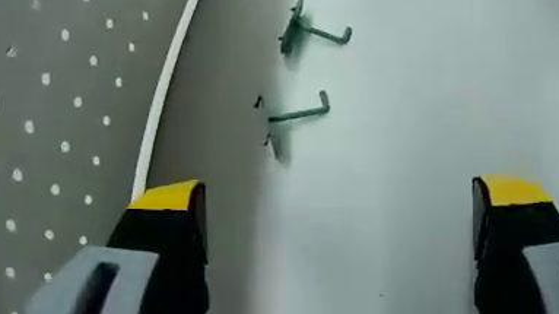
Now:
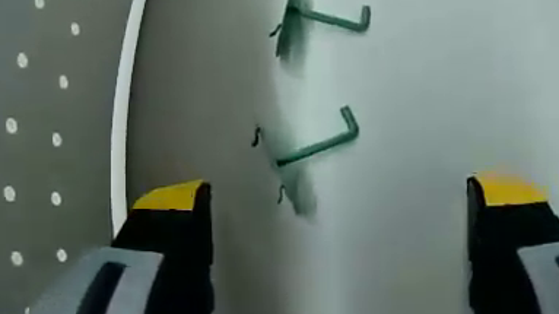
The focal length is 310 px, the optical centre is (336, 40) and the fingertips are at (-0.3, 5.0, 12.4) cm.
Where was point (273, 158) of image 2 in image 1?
[266, 116]
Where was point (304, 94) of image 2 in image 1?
[296, 81]
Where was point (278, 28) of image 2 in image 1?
[284, 34]
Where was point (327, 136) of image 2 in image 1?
[307, 108]
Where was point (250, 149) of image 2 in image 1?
[252, 110]
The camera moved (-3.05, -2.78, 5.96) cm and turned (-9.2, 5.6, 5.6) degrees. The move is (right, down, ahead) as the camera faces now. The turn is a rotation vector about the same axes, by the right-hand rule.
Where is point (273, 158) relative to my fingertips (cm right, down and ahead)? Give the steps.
Same point in image 1: (266, 116)
Lens distortion: small
Without the rotation = (266, 116) rotated by (9.2, -5.6, -5.6) degrees = (241, 74)
Shift in y = 74 - 158 = -84 px
Pixels from centre = 74 - 40 = 34 px
Depth = (focal length * move down - pixels from centre * move ahead) / shift = (310 * (-2.78) - 34 * 5.96) / (-84) = (-861.8 - 202.64) / (-84) = -1064.44 / (-84) = 12.7 cm
Right of the camera ~ -2.8 cm
Down from the camera ~ 5.1 cm
Offset = (right, down, depth) - fingertips = (-2.8, 5.1, 12.7) - (-0.3, 5.0, 12.4) = (-2.5, 0.1, 0.3) cm
Is that point where the fingertips would close? maybe
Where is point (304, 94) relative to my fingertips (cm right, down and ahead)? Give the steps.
Same point in image 1: (296, 81)
Lens distortion: small
Without the rotation = (296, 81) rotated by (9.2, -5.6, -5.6) degrees = (267, 37)
Shift in y = 37 - 94 = -57 px
Pixels from centre = 37 - 40 = -3 px
Depth = (focal length * move down - pixels from centre * move ahead) / shift = (310 * (-2.78) - (-3) * 5.96) / (-57) = (-861.8 - (-17.88)) / (-57) = -843.92 / (-57) = 14.8 cm
Right of the camera = (x - centre x) * depth / focal length = (304 - 336) * 14.8 / 310 = -1.5 cm
Down from the camera = (y - centre y) * depth / focal length = (94 - 40) * 14.8 / 310 = 2.6 cm
Offset = (right, down, depth) - fingertips = (-1.5, 2.6, 14.8) - (-0.3, 5.0, 12.4) = (-1.2, -2.4, 2.4) cm
Is that point where the fingertips would close? no
